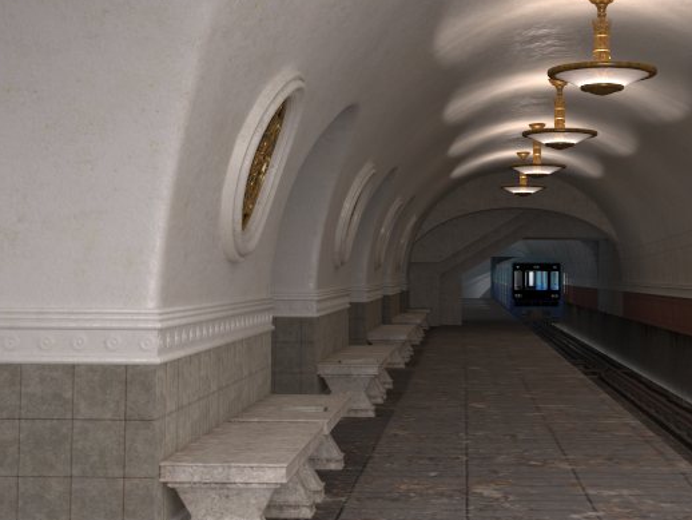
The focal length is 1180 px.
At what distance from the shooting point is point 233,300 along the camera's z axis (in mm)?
7475

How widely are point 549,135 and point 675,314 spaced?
894 cm

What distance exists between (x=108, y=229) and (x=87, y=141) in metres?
0.43

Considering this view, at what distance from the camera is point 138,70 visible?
540 centimetres

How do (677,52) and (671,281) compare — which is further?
(671,281)

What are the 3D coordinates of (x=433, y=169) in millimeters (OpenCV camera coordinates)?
(1568, -1628, 21113)

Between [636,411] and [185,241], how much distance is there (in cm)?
1735

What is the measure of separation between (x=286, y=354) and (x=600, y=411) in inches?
129

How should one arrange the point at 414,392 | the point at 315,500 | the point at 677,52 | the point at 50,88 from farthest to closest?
1. the point at 414,392
2. the point at 677,52
3. the point at 315,500
4. the point at 50,88

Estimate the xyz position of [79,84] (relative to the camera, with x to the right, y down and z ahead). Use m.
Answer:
(-1.22, -0.80, 5.48)

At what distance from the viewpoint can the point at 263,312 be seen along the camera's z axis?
8620 mm

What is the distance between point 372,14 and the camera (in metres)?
8.08

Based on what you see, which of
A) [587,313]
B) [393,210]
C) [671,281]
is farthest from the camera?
[587,313]

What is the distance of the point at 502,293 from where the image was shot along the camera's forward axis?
5388 cm

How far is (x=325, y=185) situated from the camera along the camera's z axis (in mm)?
11414

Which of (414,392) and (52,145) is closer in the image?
(52,145)

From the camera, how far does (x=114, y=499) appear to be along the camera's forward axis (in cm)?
568

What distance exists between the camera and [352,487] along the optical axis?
25.9ft

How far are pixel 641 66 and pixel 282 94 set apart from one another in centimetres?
460

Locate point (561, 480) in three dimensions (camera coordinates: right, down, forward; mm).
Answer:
(1472, 1501, 8083)

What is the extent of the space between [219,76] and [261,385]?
3274mm

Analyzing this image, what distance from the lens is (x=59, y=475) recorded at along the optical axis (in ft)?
18.7

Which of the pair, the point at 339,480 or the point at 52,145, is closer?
the point at 52,145
